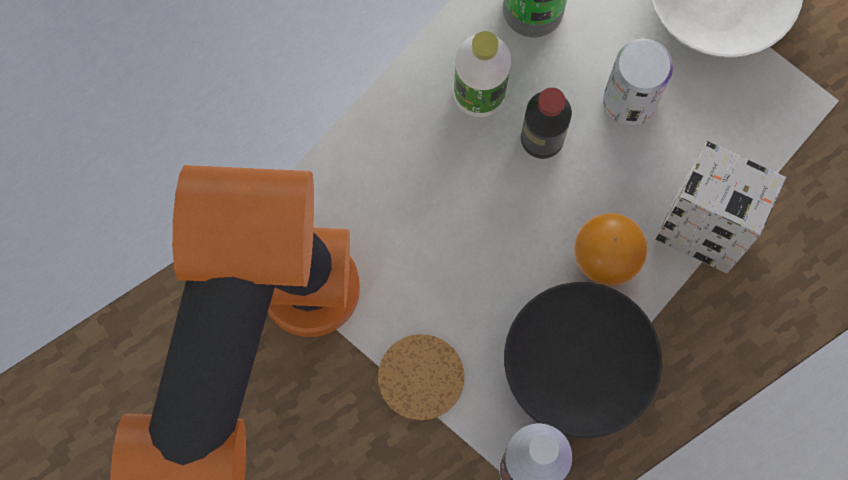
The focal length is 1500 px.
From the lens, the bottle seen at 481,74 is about 1.70 m away.
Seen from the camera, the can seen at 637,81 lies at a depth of 1.70 m.
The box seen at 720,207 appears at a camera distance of 1.61 m.
